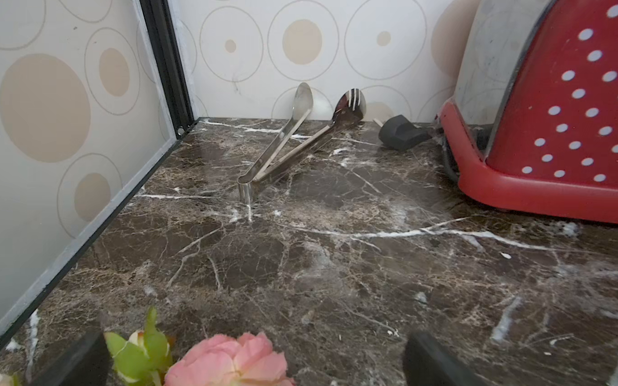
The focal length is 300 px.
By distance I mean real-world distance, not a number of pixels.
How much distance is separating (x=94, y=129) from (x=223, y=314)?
0.280 m

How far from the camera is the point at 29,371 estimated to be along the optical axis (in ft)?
0.601

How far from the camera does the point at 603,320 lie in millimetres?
236

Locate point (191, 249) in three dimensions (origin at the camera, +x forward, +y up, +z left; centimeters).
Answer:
(26.8, -4.9, 10.9)

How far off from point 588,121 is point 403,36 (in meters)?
0.244

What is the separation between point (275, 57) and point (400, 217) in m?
0.292

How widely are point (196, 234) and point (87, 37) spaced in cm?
26.3

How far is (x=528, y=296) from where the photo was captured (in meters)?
0.247

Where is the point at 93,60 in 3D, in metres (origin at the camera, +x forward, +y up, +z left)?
(0.326, 0.152, 0.264)

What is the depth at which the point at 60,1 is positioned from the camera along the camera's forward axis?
0.900 ft

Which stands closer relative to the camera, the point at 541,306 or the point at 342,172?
the point at 541,306

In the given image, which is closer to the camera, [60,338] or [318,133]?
[60,338]

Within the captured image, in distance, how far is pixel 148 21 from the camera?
40.2cm

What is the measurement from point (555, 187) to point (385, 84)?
9.85 inches

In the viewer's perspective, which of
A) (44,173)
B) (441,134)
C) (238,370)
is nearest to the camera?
(238,370)

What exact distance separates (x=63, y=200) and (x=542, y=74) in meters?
0.448

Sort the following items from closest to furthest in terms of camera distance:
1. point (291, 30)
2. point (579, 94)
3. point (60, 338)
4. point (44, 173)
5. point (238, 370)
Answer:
point (238, 370), point (60, 338), point (579, 94), point (44, 173), point (291, 30)

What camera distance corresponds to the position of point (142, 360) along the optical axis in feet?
0.485

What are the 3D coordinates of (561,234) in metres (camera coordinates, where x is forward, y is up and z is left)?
(0.292, -0.031, -0.201)

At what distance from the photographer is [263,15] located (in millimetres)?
421

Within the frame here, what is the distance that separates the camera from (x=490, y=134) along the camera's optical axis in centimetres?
29.4

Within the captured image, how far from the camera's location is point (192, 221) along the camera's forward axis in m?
0.296

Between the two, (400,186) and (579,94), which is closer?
(579,94)
